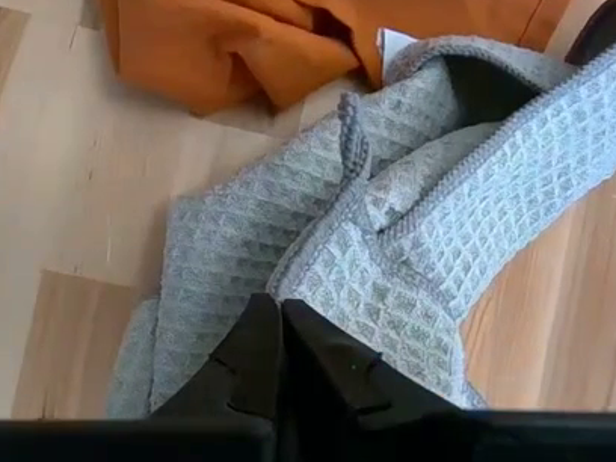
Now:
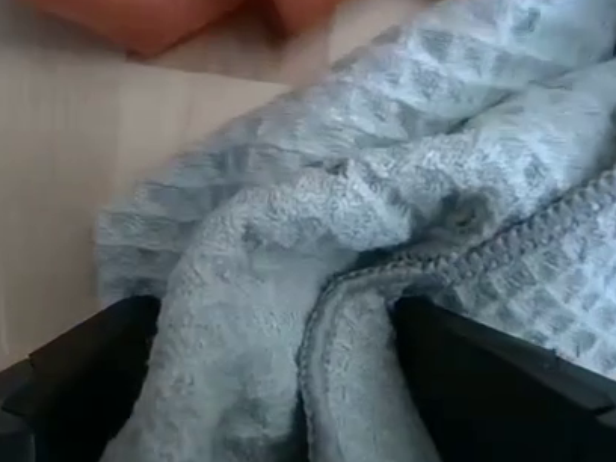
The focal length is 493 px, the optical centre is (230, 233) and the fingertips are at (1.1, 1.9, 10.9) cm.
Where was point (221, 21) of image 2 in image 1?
[242, 102]
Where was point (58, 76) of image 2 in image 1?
[152, 121]
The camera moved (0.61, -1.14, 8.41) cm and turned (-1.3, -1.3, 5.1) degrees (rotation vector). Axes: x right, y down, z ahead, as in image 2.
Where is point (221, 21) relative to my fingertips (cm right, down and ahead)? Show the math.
Same point in image 1: (242, 102)
Lens distortion: small
With the camera's turn undone = (242, 102) rotated by (1.3, 1.3, -5.1) degrees = (241, 89)
Parallax in y = 89 - 21 = 68 px
Pixels from centre = 89 - 233 = -144 px
Depth = (focal length · move down - pixels from centre · move ahead) / parallax = (493 · (-1.14) - (-144) · 8.41) / 68 = (-562.02 - (-1211.04)) / 68 = 649.02 / 68 = 9.5 cm
Right of the camera = (x - centre x) · depth / focal length = (221 - 230) · 9.5 / 493 = -0.2 cm
Down from the camera = (y - centre y) · depth / focal length = (21 - 233) · 9.5 / 493 = -4.1 cm
Offset = (right, down, depth) - fingertips = (-0.2, -4.1, 9.5) - (1.1, 1.9, 10.9) = (-1.3, -6.0, -1.4) cm
Between the fingers? no
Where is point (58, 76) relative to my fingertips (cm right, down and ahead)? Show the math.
Same point in image 1: (152, 121)
Lens distortion: small
With the camera's turn undone = (152, 121) rotated by (1.3, 1.3, -5.1) degrees = (153, 117)
Parallax in x = 153 - 58 = 95 px
Pixels from centre = 153 - 230 = -77 px
Depth = (focal length · move right - pixels from centre · move ahead) / parallax = (493 · 0.61 - (-77) · 8.41) / 95 = (300.73 - (-647.57)) / 95 = 948.3 / 95 = 10.0 cm
Right of the camera = (x - centre x) · depth / focal length = (58 - 230) · 10.0 / 493 = -3.5 cm
Down from the camera = (y - centre y) · depth / focal length = (76 - 233) · 10.0 / 493 = -3.2 cm
Offset = (right, down, depth) - fingertips = (-3.5, -3.2, 10.0) - (1.1, 1.9, 10.9) = (-4.6, -5.1, -0.9) cm
Between the fingers? no
